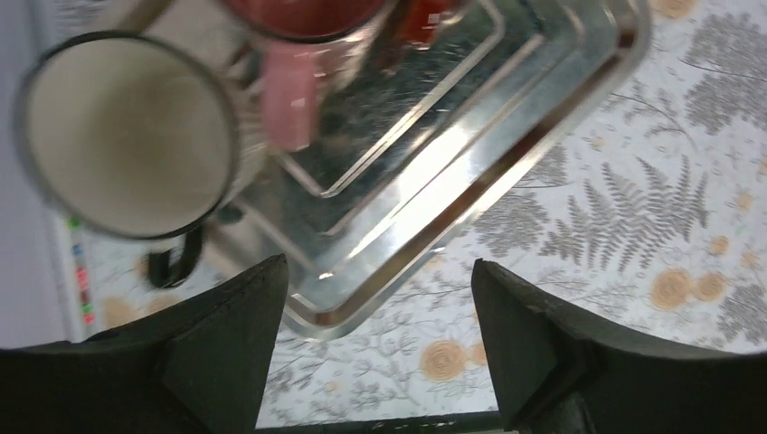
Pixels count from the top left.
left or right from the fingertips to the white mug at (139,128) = left
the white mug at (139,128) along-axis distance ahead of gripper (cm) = 6
